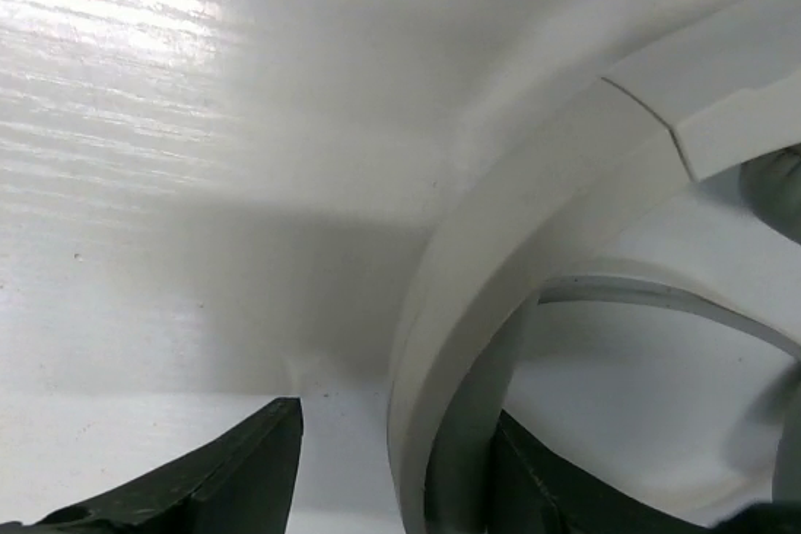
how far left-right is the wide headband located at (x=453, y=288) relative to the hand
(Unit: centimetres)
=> 1.4 cm to the right.
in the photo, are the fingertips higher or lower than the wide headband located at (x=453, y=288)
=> Lower.
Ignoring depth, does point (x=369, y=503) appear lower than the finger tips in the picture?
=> Yes.
